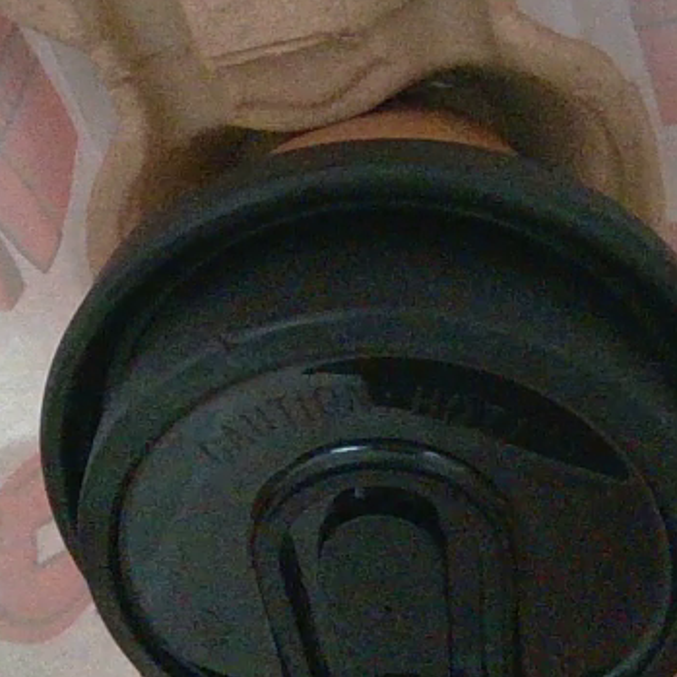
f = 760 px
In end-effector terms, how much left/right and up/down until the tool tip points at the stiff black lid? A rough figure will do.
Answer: Right by 6 millimeters; up by 28 millimeters.
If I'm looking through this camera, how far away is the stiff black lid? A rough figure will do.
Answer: 70 millimeters.
